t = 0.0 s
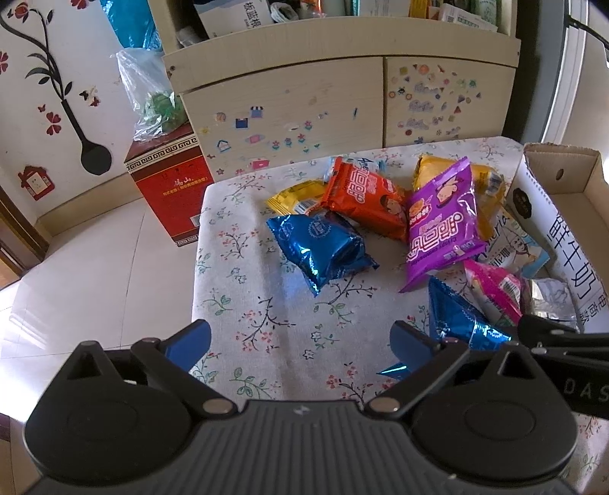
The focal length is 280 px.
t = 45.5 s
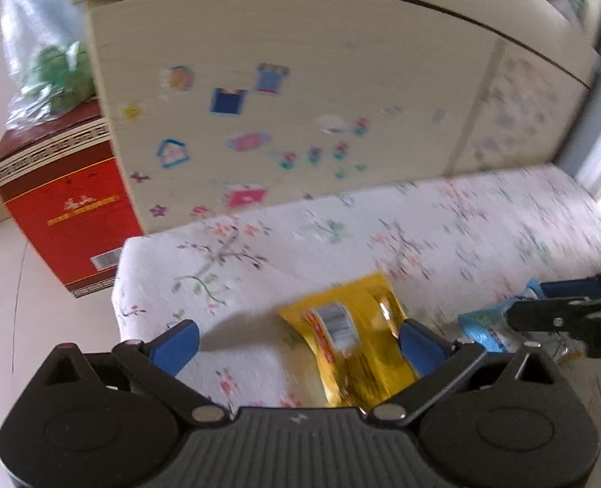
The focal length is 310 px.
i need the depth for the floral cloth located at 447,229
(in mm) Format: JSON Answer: {"result_mm": 220}
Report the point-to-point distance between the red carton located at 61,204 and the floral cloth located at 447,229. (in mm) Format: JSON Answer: {"result_mm": 430}
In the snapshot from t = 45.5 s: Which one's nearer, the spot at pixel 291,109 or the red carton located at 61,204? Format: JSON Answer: {"result": "spot at pixel 291,109"}
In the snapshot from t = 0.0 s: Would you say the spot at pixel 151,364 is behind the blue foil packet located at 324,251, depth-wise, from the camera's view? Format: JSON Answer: {"result": false}
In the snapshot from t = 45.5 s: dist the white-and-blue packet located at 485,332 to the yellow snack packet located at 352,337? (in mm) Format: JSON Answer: {"result_mm": 87}
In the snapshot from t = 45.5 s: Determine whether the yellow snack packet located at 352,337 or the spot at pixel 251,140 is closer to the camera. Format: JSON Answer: {"result": "yellow snack packet located at 352,337"}
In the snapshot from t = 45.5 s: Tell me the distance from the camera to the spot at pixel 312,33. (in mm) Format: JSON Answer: {"result_mm": 131}
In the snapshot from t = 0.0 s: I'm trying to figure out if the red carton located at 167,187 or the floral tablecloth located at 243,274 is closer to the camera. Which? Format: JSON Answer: {"result": "floral tablecloth"}
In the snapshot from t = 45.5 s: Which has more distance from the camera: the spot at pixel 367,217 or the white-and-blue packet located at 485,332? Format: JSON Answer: {"result": "spot at pixel 367,217"}
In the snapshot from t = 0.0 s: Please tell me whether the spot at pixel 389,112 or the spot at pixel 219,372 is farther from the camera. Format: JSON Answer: {"result": "spot at pixel 389,112"}
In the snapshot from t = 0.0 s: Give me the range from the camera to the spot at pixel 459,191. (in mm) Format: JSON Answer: {"result_mm": 213}
